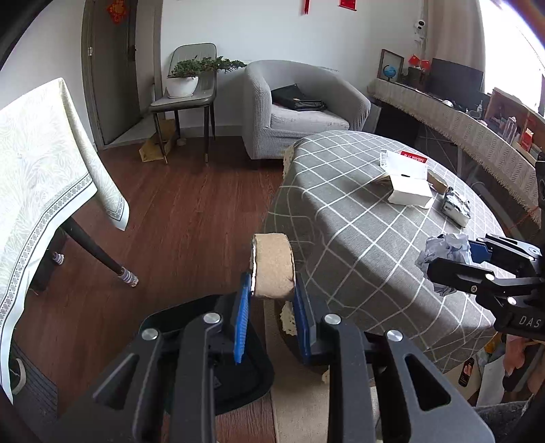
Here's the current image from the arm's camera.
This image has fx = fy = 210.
The distance from the camera to the point at 234,137 comes out to 63.7 in.
In this image, the depth of the point at 365,384 is roughly 1.7 in.
Between the point at 237,105 and the point at 239,266, the more distant from the lens is the point at 237,105.
Of the point at 400,138 and the point at 343,57, the more distant from the viewpoint is the point at 400,138.
The camera is separated from the point at 152,299 by 24.7 in.
